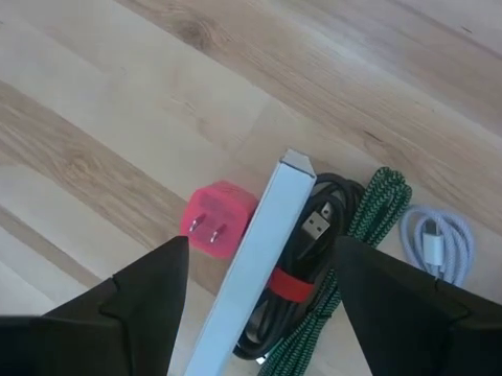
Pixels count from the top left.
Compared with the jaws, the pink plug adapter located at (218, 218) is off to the left.
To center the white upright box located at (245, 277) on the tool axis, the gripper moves 0.2in left and 0.9in down.
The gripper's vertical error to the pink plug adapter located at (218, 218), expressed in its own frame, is 0.9in down.
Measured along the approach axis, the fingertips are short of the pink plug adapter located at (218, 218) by 2.8in.
